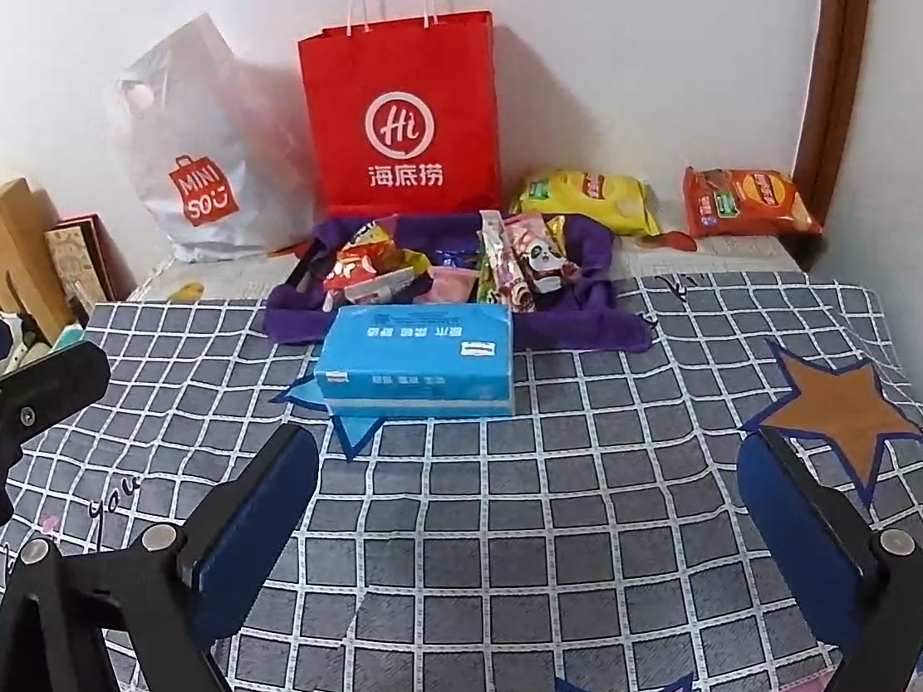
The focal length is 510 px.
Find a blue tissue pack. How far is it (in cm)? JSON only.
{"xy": [386, 359], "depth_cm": 38.1}
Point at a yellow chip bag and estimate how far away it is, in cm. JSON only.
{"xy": [617, 202], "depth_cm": 65.4}
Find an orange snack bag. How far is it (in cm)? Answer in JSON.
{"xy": [724, 202], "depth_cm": 65.8}
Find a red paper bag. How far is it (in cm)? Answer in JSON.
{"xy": [400, 96], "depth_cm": 55.0}
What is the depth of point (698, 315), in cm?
50.7
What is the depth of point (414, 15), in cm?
58.4
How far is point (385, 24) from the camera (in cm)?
57.4
